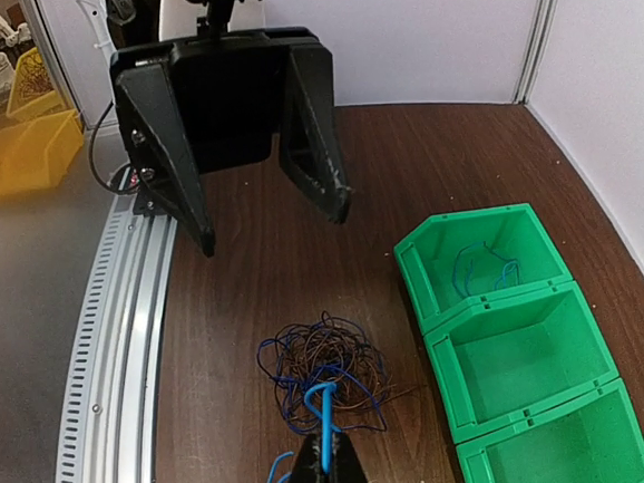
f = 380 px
- Estimate, in the real 3D scene, the distance from point (x=26, y=222) to point (x=56, y=168). Report lengths in m.
- Around 0.116 metres
- What's the camera depth reading for point (x=469, y=357) in m?
- Around 0.390 metres
- Quick one: depth of point (x=192, y=314) in m?
- Around 0.438 metres
- does point (x=26, y=222) sit further than 0.3 metres away from the lens
Return a boolean.
- True
- What distance is there between point (x=157, y=393) and point (x=469, y=357) in m?
- Around 0.356 metres
- What's the distance between point (x=579, y=345) and point (x=329, y=28) in m?
- Around 0.650 metres
